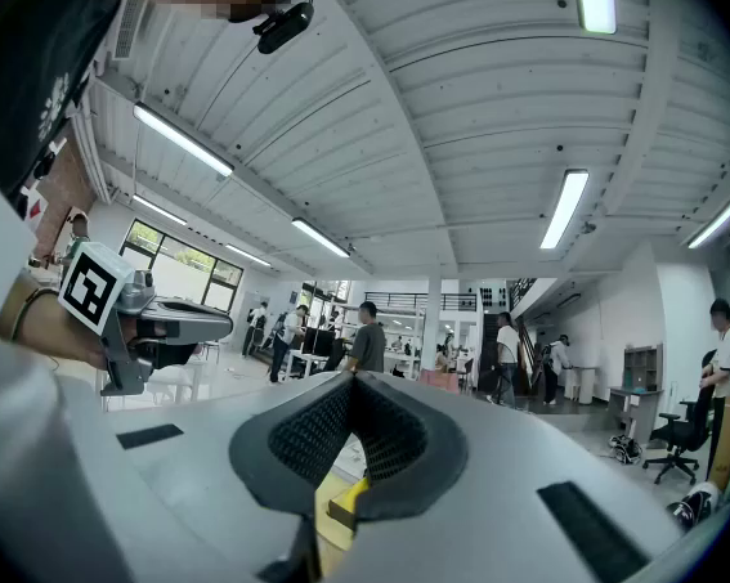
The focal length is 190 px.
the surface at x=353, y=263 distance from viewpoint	4.05 m.
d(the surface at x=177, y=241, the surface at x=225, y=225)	2.26 m.
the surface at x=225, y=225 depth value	3.53 m.
